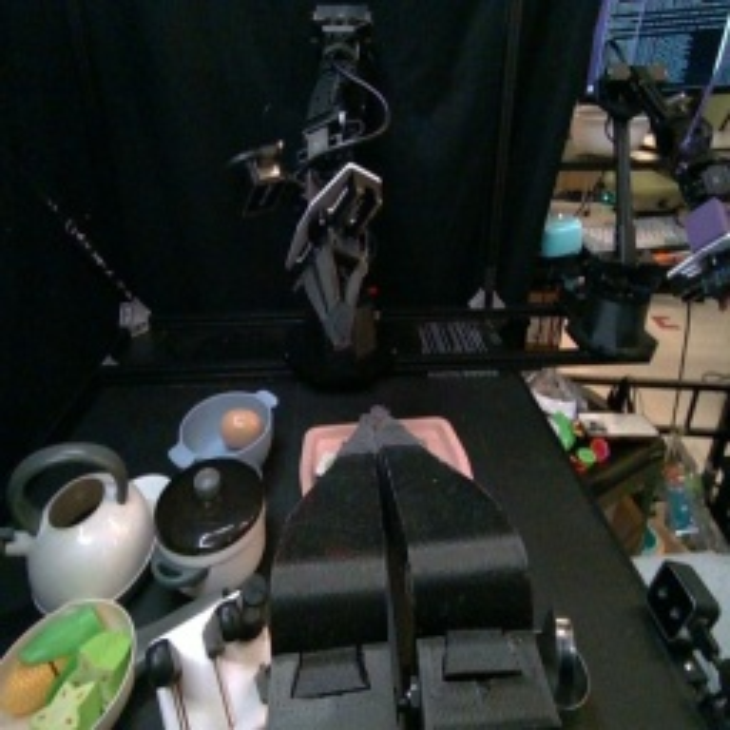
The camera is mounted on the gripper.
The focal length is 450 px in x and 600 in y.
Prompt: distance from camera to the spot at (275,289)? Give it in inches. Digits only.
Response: 40.0

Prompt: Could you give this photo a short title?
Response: Robot Gripper Over a Kitchenware Table

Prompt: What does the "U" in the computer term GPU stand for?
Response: Unit

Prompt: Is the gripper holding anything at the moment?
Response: Nothing that can be seen; its jaws look closed

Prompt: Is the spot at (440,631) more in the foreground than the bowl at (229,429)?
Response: Yep.

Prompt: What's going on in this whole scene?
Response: A large black gripper reaches over a dark table set with kitchen items, including a kettle, a lidded pot and bowls of food-like objects. Another robot arm stands at the far side in front of a black curtain. To the right, the space opens onto a cluttered room with a screen and more equipment.

